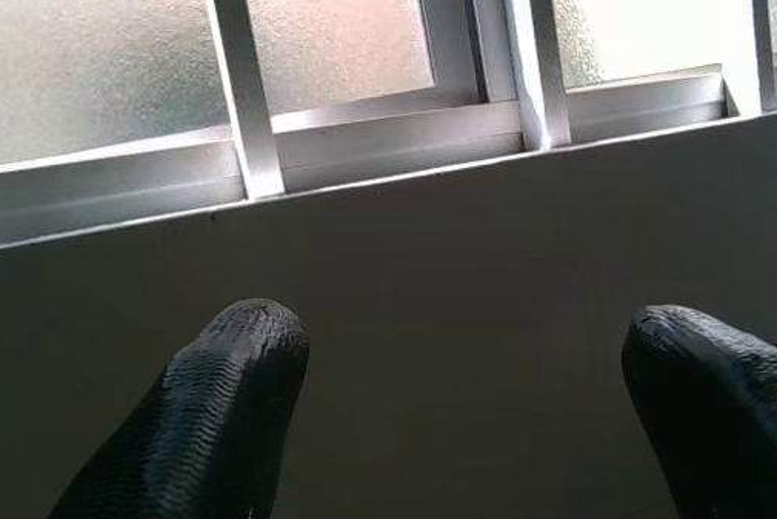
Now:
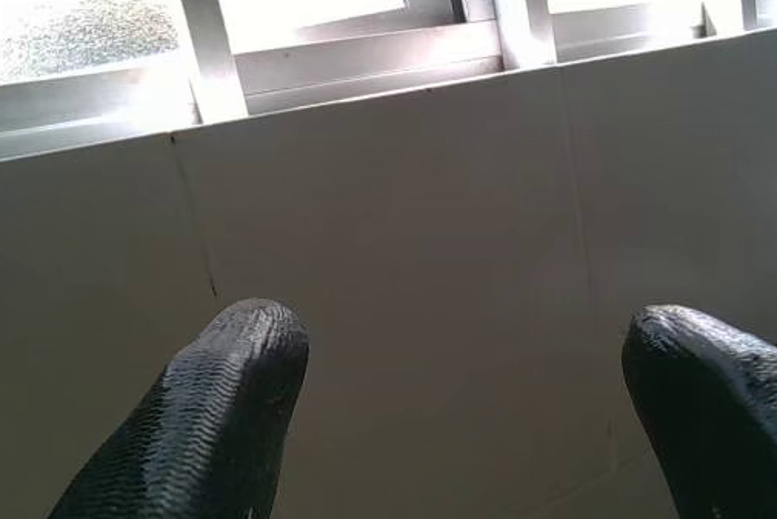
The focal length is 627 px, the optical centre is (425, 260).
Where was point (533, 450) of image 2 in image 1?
[535, 504]
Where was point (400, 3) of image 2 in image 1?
[430, 83]
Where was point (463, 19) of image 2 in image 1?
[486, 99]
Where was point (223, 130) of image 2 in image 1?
[260, 209]
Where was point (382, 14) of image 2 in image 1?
[413, 93]
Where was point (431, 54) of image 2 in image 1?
[455, 132]
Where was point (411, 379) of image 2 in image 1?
[419, 432]
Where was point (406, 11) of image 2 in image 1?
[435, 90]
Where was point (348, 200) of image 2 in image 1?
[366, 270]
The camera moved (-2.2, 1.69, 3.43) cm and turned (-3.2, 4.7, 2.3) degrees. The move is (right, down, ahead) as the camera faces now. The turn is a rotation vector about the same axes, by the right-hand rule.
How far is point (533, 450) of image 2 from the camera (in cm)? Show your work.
In image 1: (535, 504)
Lens distortion: small
Without the rotation = (535, 504) rotated by (3.2, -4.7, -2.3) degrees = (490, 459)
Parallax in x = 490 − 533 = -43 px
Pixels from centre = 490 − 425 = 65 px
Depth = (focal length × move right − pixels from centre × move ahead) / parallax = (627 × (-2.2) − 65 × 3.43) / (-43) = (-1379.4 − 222.95) / (-43) = -1602.35 / (-43) = 37.3 cm
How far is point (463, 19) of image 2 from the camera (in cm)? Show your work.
In image 1: (486, 99)
Lens distortion: small
Without the rotation = (486, 99) rotated by (3.2, -4.7, -2.3) degrees = (428, 61)
Parallax in y = 61 − 19 = 42 px
Pixels from centre = 61 − 260 = -199 px
Depth = (focal length × move down − pixels from centre × move ahead) / parallax = (627 × 1.69 − (-199) × 3.43) / 42 = (1059.63 − (-682.57)) / 42 = 1742.2 / 42 = 41.5 cm
